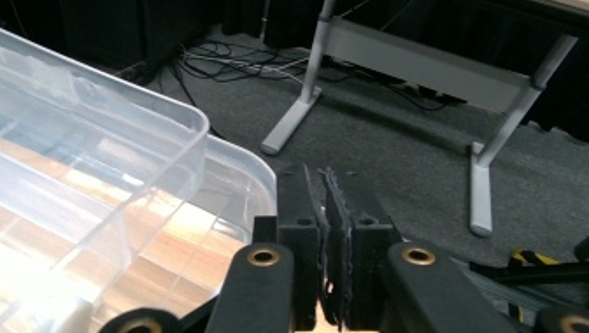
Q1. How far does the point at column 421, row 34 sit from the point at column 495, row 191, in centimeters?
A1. 72.2 centimeters

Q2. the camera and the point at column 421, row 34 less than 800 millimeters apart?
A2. no

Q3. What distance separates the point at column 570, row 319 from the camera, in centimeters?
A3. 5.7 centimeters

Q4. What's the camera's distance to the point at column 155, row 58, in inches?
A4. 59.4 inches

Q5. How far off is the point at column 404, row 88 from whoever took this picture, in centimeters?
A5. 189.0 centimeters

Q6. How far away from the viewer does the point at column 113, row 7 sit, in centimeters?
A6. 129.3 centimeters

